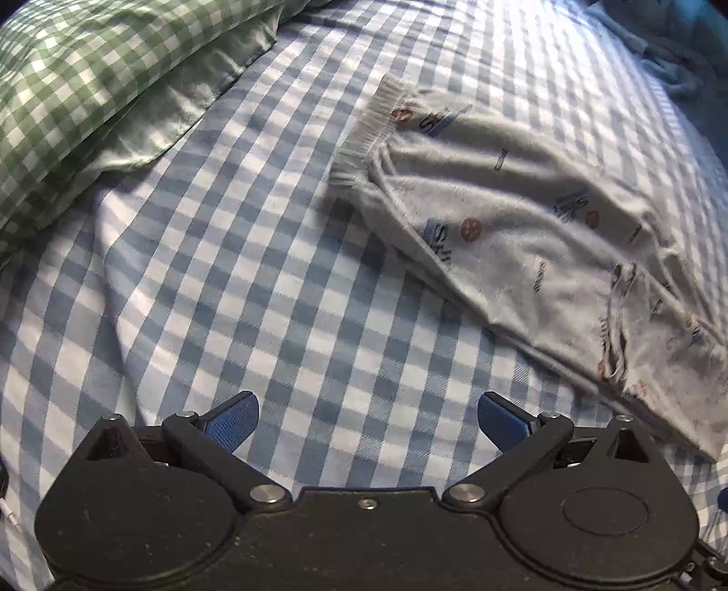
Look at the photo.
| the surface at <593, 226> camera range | 25.1 centimetres |
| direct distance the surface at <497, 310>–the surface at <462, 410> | 7.1 centimetres |
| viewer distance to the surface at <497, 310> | 22.0 centimetres |
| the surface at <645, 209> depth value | 25.3 centimetres |
